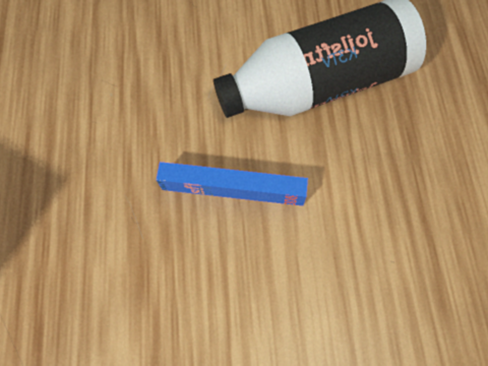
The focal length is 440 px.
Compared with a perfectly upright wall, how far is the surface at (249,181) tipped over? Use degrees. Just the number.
90
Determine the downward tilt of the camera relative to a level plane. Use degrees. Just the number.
70
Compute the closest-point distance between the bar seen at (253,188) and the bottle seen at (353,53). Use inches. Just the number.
1.5
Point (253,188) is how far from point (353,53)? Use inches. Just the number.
4.6
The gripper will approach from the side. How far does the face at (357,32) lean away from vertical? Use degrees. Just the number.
85
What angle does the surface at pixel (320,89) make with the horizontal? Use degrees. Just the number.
67
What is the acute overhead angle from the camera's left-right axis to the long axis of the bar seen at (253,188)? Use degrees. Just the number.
7
